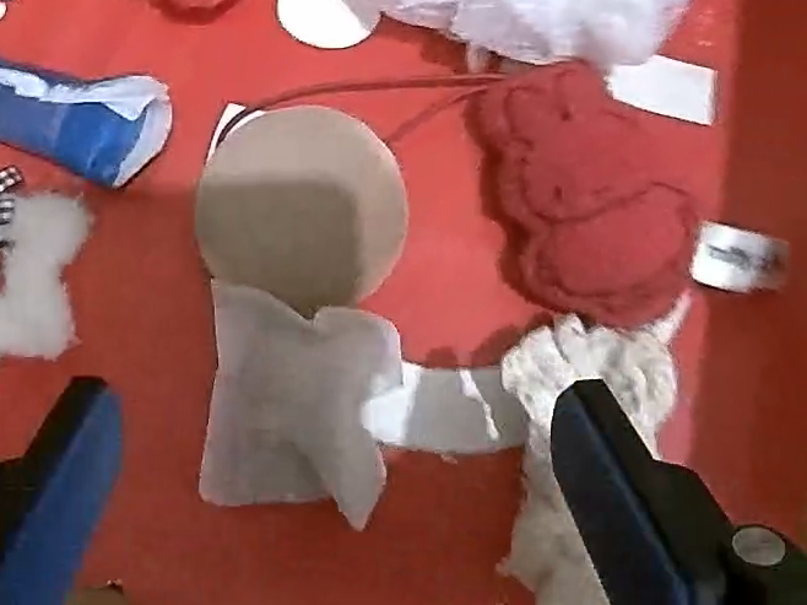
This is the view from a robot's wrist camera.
Trimming a strip off just one side edge, which side, right or left, would you crop to cut out the tan disc seen at column 301, row 201 but keep the red bunny plush seen at column 607, row 235? Left
If I exchange the positions of the red bunny plush seen at column 607, row 235 and the tan disc seen at column 301, row 201, which way does the tan disc seen at column 301, row 201 travel in this photo, right or left? Right
